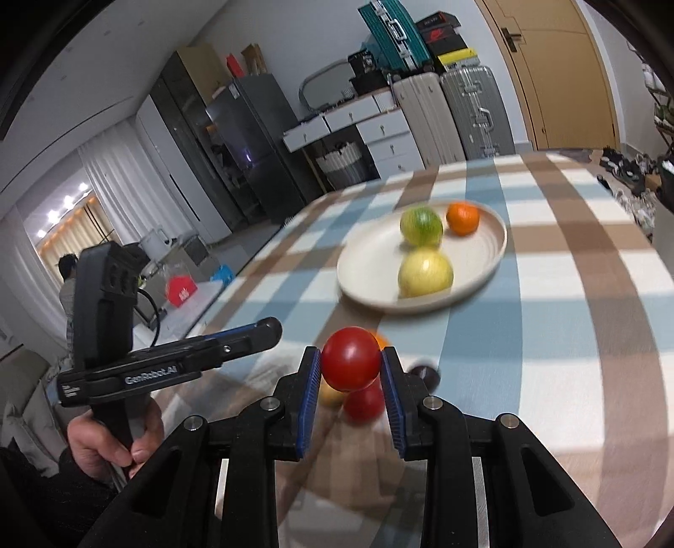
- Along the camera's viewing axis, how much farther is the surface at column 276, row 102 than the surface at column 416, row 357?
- About 1.897 meters.
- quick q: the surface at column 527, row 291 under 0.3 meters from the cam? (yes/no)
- Yes.
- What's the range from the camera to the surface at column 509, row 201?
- About 0.318 meters.
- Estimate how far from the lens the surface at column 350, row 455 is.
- About 0.160 meters.
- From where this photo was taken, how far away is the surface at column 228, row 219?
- About 3.443 meters.
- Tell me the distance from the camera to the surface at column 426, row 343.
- About 0.211 meters.
